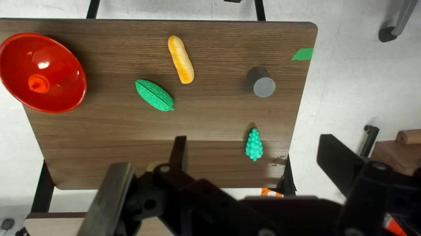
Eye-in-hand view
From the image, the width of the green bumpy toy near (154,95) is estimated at 1.7 inches.
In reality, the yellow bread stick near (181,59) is 1.3 inches wide.
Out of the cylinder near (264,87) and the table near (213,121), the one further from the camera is the table.
